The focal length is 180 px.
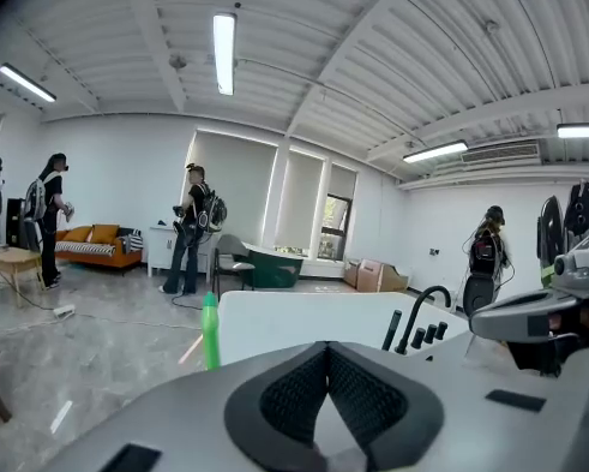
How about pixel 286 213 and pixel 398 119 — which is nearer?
pixel 398 119

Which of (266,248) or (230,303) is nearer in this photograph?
(230,303)

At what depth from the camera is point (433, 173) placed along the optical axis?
3.045 metres

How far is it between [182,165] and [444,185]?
16.622 ft

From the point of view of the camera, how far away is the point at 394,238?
4.062 m

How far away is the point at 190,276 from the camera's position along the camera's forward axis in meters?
2.117

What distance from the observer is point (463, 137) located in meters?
1.864

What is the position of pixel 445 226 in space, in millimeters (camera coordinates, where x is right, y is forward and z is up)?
(3097, 2989, 276)

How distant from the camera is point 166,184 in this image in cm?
282.7

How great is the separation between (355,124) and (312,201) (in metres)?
1.625

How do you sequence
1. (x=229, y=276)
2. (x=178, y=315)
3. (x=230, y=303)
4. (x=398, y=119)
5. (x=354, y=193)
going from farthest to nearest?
1. (x=354, y=193)
2. (x=229, y=276)
3. (x=398, y=119)
4. (x=178, y=315)
5. (x=230, y=303)

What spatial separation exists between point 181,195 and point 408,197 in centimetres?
491.4

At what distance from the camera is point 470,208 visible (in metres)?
2.471

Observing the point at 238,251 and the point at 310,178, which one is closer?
the point at 238,251

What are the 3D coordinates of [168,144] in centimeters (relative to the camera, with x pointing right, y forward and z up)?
(-220.8, 277.7, 160.1)

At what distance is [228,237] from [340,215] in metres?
2.450

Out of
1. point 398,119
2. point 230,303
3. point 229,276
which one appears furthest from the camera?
point 229,276

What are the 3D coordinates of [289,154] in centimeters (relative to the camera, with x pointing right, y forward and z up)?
(-11.9, 344.6, 159.2)

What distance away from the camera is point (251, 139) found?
3221mm

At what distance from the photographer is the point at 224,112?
2772 mm

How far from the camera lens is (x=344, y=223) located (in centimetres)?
395.3

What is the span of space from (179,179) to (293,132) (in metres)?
2.110

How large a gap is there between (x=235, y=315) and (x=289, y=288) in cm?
219.9
